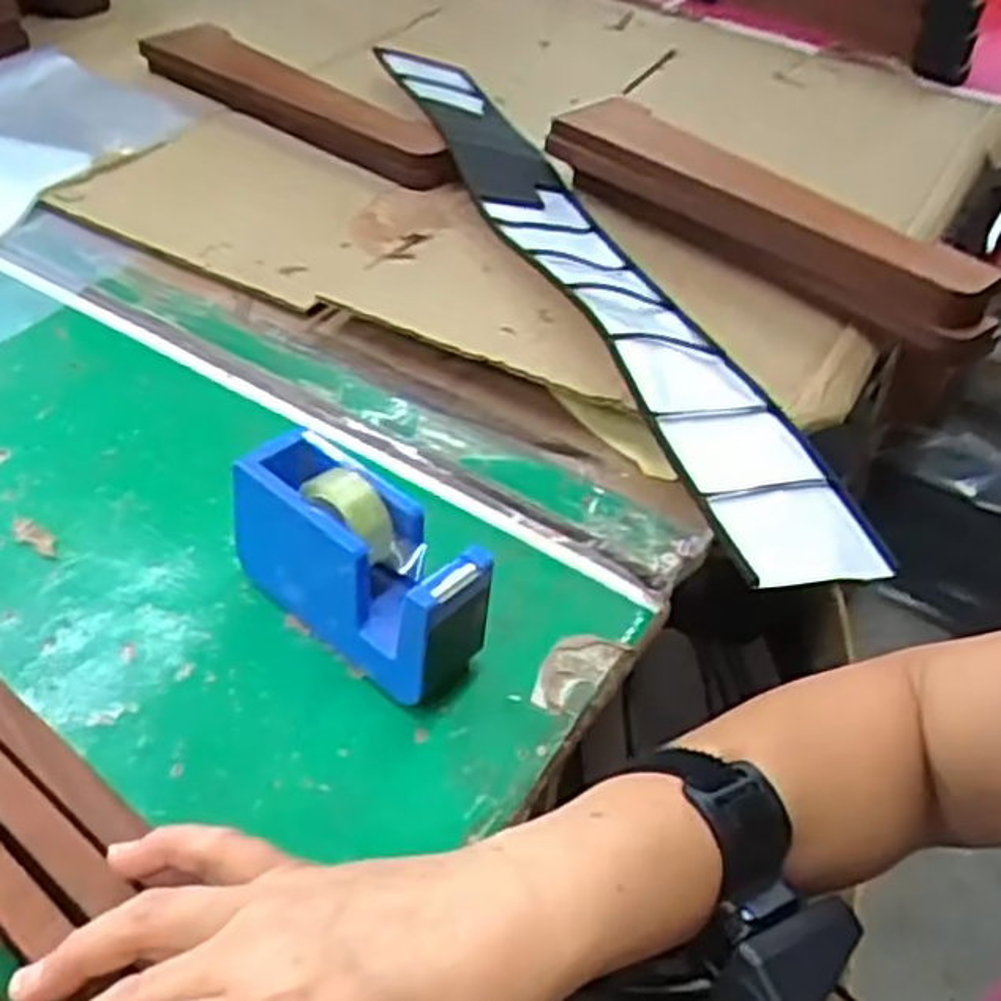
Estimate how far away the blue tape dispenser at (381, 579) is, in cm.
47.0
